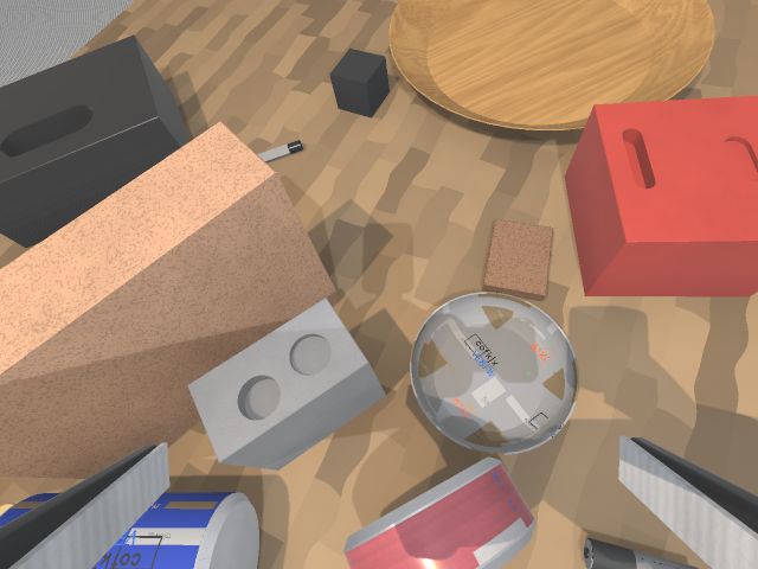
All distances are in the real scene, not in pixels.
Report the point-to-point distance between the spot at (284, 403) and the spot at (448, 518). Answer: 3 inches
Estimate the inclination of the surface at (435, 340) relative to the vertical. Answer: 48°
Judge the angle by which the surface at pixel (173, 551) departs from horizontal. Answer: 17°
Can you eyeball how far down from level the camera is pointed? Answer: 63°
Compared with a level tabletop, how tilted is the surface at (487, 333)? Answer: 0°
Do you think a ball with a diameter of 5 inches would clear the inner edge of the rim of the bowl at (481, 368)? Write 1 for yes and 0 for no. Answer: 0
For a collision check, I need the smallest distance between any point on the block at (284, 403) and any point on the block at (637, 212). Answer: 6 inches
